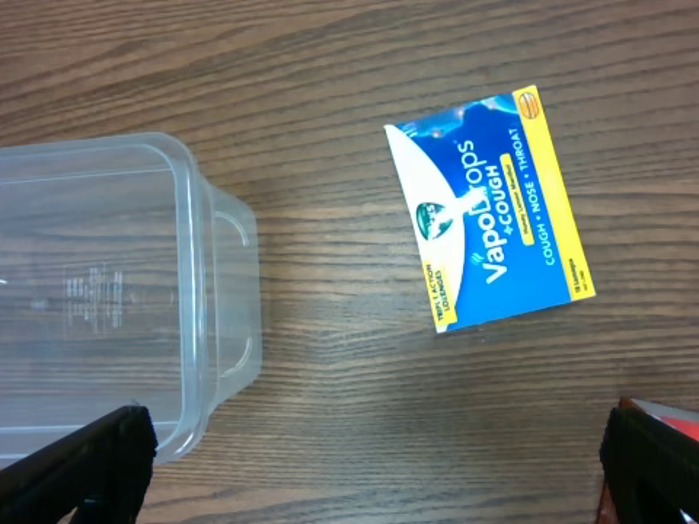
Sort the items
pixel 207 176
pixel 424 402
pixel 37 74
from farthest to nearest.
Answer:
pixel 37 74 > pixel 207 176 > pixel 424 402

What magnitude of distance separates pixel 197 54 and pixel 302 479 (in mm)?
270

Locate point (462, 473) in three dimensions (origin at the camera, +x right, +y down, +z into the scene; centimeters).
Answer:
(6.3, 11.8, 26.0)

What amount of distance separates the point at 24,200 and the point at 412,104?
26.2 cm

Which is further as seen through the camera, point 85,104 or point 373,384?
point 85,104

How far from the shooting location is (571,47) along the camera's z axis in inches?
10.29

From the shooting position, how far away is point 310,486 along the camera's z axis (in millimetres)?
275

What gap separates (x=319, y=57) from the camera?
0.289 metres

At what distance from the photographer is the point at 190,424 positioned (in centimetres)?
18.7

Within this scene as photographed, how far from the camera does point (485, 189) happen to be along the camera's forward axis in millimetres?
237

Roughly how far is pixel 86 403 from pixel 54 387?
0.082 ft

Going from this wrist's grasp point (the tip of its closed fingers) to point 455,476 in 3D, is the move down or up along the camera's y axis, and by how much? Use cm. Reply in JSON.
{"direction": "down", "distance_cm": 8.5}

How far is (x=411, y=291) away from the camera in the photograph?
27.0 centimetres

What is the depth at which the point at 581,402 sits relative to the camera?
25.0 centimetres

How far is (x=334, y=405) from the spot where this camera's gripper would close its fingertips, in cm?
18.7

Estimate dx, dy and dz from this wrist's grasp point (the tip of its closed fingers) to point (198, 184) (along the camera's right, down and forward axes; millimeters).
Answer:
(-65, -66, 99)

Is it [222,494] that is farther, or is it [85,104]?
[85,104]

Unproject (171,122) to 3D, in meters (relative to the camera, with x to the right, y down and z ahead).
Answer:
(-0.113, -0.089, 0.305)

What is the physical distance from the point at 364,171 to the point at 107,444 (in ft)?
0.721

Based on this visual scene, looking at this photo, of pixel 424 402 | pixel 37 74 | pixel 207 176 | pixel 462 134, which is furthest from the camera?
pixel 37 74

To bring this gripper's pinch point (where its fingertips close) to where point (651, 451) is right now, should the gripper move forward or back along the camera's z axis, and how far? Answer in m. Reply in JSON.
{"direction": "back", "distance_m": 0.021}

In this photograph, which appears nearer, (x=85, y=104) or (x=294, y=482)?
(x=294, y=482)

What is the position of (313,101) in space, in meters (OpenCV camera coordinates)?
(-0.021, -0.098, 0.288)

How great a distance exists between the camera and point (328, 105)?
28.6cm

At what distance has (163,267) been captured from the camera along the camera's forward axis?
29.9cm

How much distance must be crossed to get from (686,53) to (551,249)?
0.141 metres

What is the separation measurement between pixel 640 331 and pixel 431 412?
12.1cm
